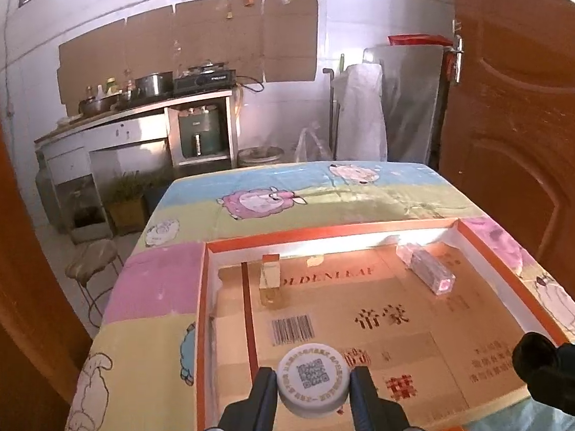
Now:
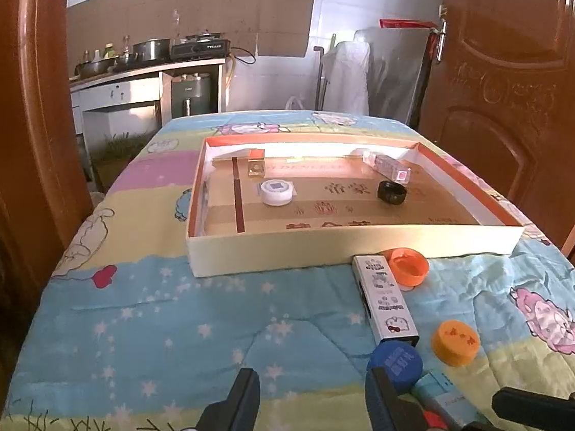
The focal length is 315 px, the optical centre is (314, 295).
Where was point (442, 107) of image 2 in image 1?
[465, 134]
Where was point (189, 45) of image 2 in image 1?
[192, 78]
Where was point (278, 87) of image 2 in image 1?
[290, 114]
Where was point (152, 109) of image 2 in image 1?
[162, 145]
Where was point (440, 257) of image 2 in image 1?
[487, 416]
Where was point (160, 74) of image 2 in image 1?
[165, 110]
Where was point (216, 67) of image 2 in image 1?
[223, 99]
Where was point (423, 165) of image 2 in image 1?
[463, 251]
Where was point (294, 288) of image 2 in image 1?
out of view
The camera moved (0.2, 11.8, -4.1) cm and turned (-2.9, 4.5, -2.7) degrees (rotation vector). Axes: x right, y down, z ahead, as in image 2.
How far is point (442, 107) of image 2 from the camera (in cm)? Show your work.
Match in image 1: (465, 134)
Lens distortion: too large to triangulate
Depth ≈ 91.0 cm
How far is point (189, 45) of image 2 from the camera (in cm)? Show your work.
Match in image 1: (192, 78)
Lens distortion: too large to triangulate
Depth ≈ 111.2 cm
